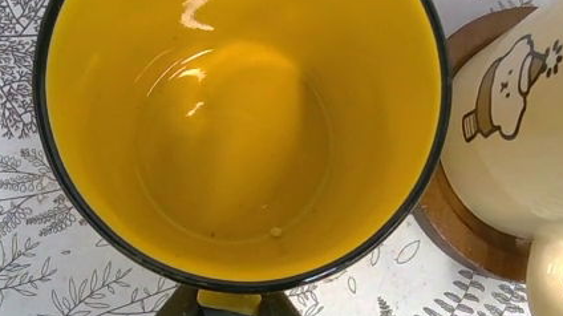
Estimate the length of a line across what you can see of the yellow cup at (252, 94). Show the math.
Real size ≈ 8.7 cm
Opposite edges: (36, 94), (448, 94)
Size in the image = 448 - 36 = 412 px
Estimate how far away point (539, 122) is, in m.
0.137
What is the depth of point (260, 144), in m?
0.161
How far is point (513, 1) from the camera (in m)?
0.212
